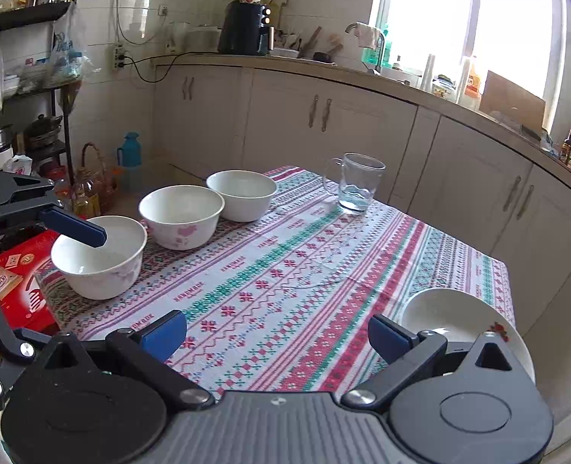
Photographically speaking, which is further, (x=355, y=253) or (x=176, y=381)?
(x=355, y=253)

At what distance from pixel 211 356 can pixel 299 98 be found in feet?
3.666

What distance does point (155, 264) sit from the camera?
1.049ft

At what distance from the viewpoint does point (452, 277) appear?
400mm

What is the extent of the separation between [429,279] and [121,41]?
74.93 inches

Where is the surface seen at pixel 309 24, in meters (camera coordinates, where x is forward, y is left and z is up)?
(1.353, -0.150, 1.246)

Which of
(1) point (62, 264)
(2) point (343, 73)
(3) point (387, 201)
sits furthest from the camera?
(3) point (387, 201)

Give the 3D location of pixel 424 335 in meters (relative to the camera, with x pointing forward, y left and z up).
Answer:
(0.092, -0.053, -0.038)

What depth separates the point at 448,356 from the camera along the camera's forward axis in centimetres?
7.6

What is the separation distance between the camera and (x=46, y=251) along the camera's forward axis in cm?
47.1

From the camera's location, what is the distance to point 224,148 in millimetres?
1448

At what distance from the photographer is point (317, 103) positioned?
107.7 cm

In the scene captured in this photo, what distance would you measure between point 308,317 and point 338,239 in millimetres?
178

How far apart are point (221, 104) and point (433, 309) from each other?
4.594 ft

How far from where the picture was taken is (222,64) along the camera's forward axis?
1229 millimetres

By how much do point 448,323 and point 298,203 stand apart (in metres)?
0.333

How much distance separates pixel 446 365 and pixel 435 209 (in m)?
1.038

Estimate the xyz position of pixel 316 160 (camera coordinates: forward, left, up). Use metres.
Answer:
(1.181, -0.135, 0.306)

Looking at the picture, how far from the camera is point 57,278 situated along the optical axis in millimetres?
257

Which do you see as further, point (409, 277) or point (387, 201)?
point (387, 201)

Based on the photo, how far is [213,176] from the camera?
441 mm

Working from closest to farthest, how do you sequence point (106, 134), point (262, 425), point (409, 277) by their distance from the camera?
point (262, 425) < point (409, 277) < point (106, 134)

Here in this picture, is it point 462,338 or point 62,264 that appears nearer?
point 62,264
